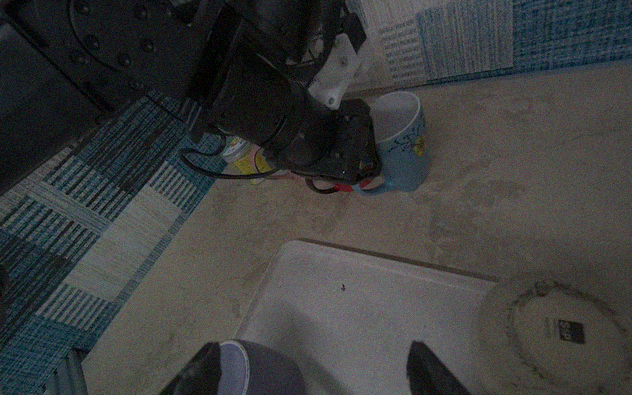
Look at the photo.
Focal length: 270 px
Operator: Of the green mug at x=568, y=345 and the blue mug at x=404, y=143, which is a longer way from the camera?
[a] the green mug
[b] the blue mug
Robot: b
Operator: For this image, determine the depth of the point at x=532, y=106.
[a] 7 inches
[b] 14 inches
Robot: b
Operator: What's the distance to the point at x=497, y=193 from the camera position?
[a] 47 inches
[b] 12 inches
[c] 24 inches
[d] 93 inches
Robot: b
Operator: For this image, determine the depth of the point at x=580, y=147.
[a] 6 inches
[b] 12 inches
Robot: b
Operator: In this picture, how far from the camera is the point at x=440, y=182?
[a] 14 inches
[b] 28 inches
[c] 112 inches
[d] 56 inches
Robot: a
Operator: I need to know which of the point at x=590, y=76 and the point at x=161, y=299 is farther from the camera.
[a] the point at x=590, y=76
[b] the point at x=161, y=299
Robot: b
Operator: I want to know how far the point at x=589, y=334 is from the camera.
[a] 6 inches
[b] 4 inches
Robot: a
